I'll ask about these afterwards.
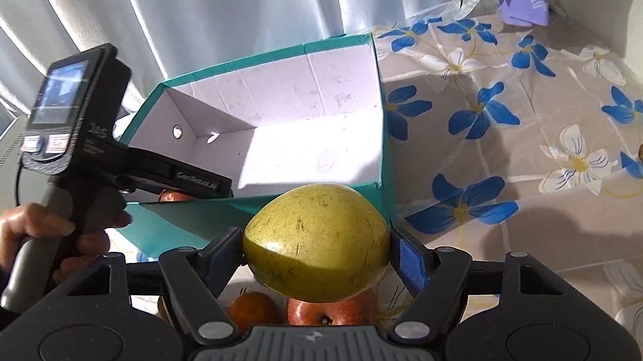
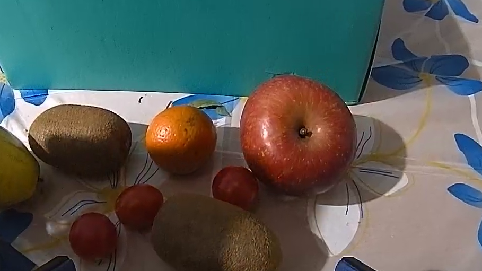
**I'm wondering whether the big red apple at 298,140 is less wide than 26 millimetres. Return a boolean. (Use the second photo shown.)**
false

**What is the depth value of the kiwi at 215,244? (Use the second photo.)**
About 186 millimetres.

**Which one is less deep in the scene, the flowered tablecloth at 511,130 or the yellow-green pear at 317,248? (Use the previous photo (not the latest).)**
The closer one is the yellow-green pear.

